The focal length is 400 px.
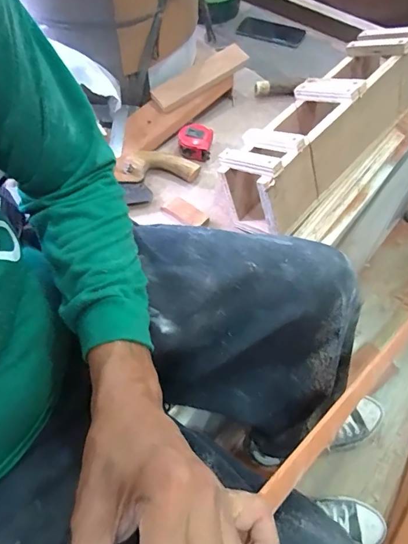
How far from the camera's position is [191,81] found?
76.2 centimetres

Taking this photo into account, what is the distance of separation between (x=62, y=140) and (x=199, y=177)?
1.388 ft

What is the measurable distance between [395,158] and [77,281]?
621 mm

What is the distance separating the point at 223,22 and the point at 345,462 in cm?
101.7

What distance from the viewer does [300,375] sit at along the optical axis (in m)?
0.502

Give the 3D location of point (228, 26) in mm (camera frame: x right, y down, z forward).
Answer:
(61, -600, 960)

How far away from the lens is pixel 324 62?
2.829 feet

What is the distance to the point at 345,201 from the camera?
25.97 inches

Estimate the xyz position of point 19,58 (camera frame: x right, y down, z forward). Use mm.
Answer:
(-132, -153, 276)

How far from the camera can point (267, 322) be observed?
454 millimetres

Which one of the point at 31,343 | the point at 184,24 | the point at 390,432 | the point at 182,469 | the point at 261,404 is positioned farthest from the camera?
the point at 390,432

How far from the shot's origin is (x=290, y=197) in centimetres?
60.2

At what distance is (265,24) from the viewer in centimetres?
93.1

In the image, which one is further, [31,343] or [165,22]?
[165,22]

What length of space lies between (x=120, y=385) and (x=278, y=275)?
0.217 meters

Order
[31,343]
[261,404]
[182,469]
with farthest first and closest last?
1. [261,404]
2. [31,343]
3. [182,469]

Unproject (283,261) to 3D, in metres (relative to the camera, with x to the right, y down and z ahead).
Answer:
(0.087, -0.012, 0.444)

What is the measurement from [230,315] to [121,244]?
0.154 metres

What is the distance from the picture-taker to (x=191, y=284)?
0.437m

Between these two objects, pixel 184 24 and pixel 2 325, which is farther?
pixel 184 24

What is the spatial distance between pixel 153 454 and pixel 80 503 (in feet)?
0.189

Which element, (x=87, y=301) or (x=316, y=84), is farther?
(x=316, y=84)

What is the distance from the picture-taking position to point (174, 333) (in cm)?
43.1
